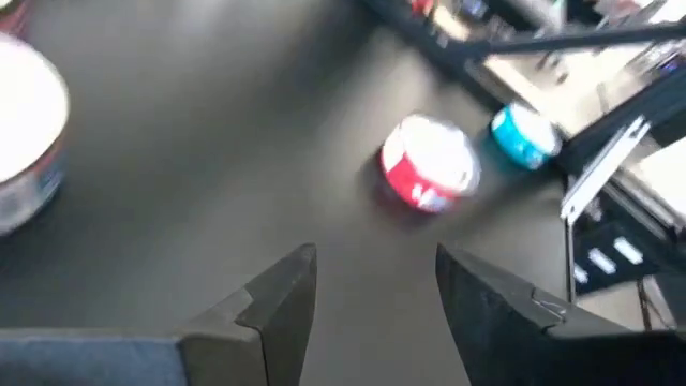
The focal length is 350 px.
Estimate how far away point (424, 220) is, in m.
0.292
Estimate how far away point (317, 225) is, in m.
0.235
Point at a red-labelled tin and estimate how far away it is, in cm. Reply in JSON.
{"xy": [430, 161], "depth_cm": 28.5}
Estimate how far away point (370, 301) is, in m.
0.225
